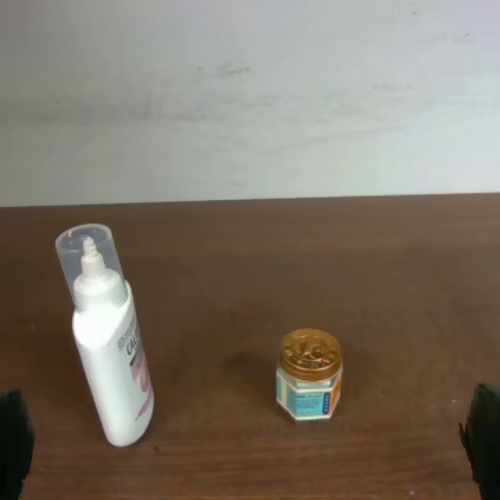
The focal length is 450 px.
[INFO] the jar at (309, 367) from gripper fingertips: 19 cm
[INFO] the bottle at (104, 318) from gripper fingertips: 16 cm
